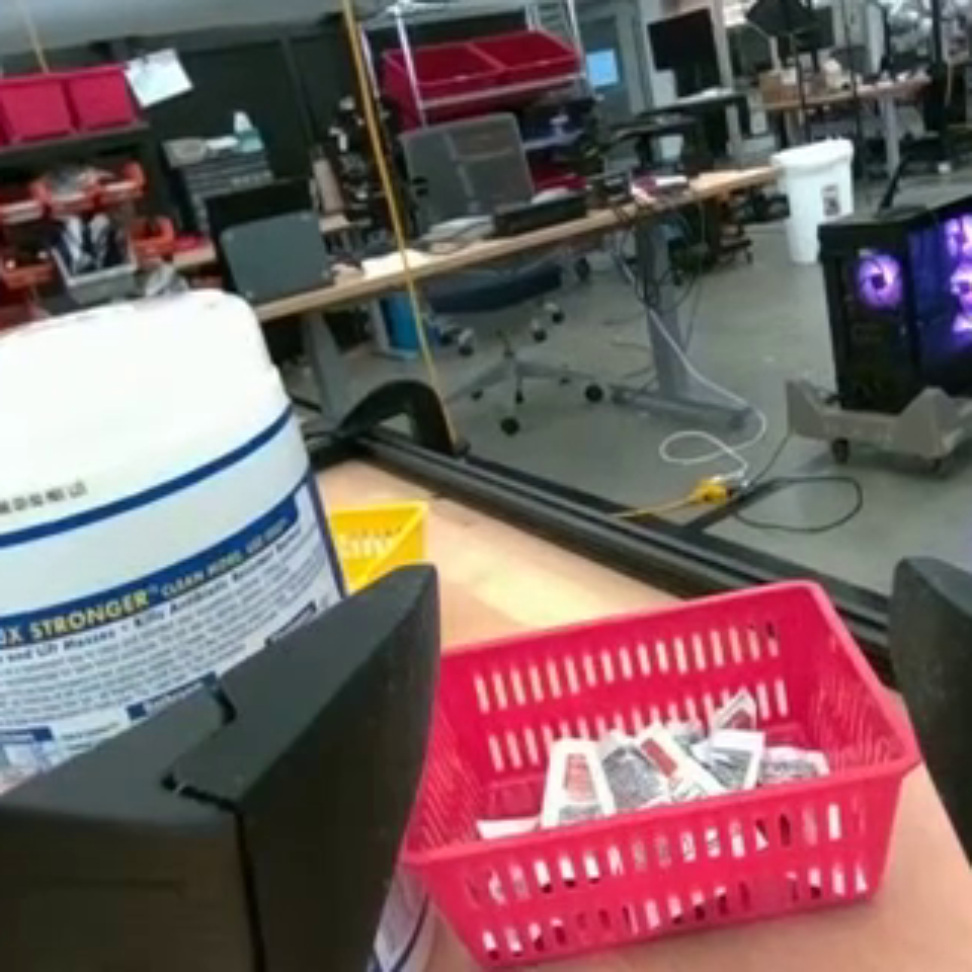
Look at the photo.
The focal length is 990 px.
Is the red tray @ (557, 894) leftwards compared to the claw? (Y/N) Y
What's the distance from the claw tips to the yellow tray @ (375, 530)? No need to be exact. 44 cm
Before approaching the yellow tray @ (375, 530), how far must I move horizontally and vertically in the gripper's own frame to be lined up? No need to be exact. left by 11 cm and down by 18 cm
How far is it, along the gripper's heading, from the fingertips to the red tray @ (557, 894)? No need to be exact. 12 cm
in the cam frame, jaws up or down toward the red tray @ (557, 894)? down
